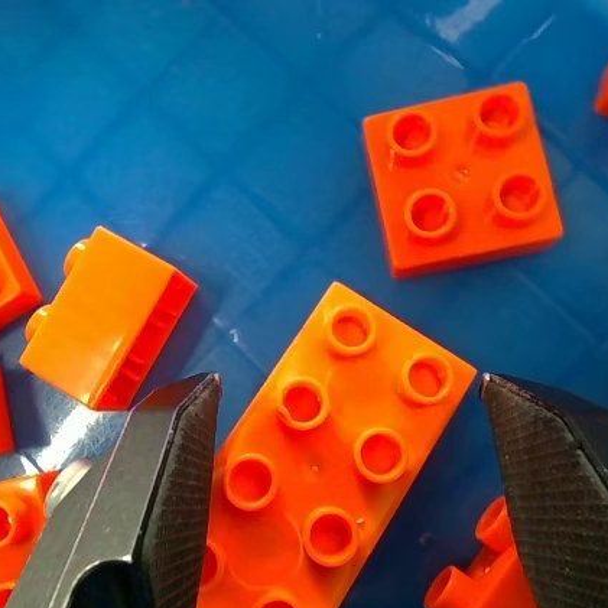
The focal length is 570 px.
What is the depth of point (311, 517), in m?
0.096
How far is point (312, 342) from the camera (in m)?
0.102
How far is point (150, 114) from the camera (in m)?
0.135
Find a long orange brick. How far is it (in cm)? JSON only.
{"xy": [331, 478], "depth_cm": 9.9}
